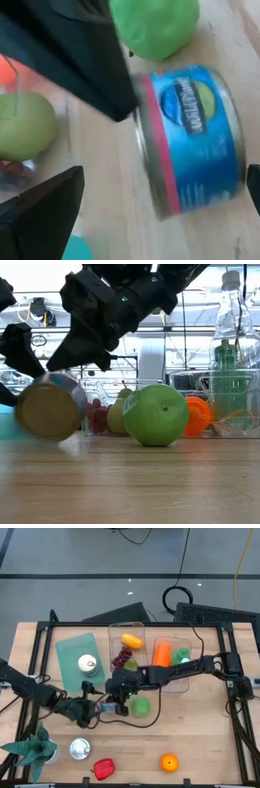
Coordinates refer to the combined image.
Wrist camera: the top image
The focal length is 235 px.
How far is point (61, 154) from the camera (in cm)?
26.4
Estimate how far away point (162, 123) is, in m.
0.102
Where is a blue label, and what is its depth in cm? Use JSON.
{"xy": [192, 137], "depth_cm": 10.1}
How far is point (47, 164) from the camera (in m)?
0.269
